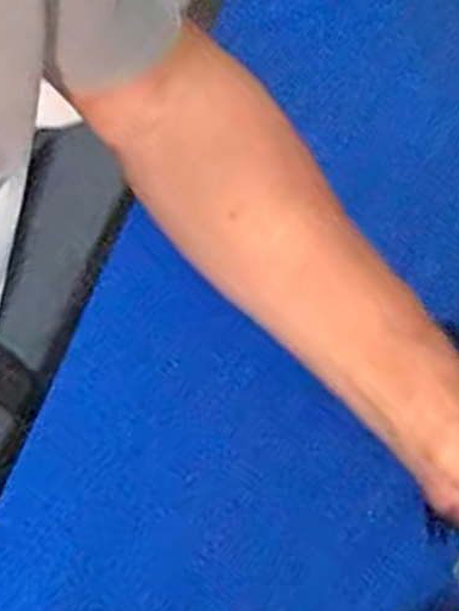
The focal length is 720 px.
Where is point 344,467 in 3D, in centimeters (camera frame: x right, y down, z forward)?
(5.4, 7.4, 34.4)

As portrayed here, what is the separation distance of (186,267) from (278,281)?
0.06 m

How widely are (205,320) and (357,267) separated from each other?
0.290 feet

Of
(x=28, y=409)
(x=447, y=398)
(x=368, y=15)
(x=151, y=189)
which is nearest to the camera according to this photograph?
(x=447, y=398)

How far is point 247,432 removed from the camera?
0.36 m

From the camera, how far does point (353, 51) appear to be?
65.0 cm

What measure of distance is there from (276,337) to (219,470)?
0.225ft

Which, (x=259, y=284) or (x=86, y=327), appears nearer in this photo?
(x=259, y=284)

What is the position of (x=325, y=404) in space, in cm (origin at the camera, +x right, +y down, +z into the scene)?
(4.6, 4.7, 35.3)

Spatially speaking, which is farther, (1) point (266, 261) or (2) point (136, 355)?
(2) point (136, 355)

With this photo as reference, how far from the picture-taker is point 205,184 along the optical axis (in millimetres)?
354

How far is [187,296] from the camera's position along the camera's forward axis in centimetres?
38.3

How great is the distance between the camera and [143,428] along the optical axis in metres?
0.38

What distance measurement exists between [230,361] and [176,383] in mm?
29

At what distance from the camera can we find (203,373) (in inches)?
14.79

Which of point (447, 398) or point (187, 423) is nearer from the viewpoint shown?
point (447, 398)

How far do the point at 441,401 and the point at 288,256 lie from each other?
3.80 inches

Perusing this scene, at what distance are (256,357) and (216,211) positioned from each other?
76mm

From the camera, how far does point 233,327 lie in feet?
1.23

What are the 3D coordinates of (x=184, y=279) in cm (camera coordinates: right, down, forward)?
(-2.3, -1.4, 38.4)

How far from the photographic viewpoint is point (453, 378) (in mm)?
297

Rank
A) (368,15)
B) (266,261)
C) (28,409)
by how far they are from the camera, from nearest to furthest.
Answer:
(266,261) → (28,409) → (368,15)

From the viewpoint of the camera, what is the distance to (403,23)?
613 mm
